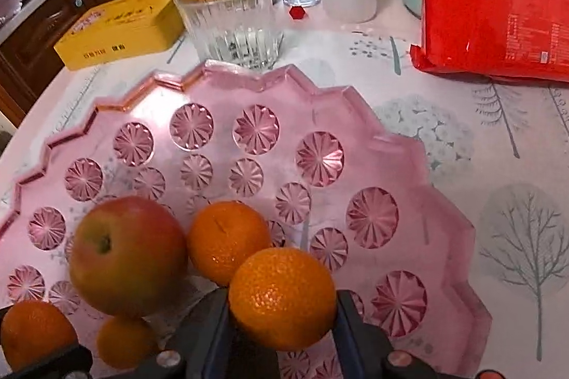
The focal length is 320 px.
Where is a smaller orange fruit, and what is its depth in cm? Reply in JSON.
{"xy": [227, 232], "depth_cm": 15.4}
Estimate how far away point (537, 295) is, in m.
0.15
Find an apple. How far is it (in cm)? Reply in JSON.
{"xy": [129, 243], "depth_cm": 14.1}
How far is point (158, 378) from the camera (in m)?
0.07
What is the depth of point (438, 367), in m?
0.10
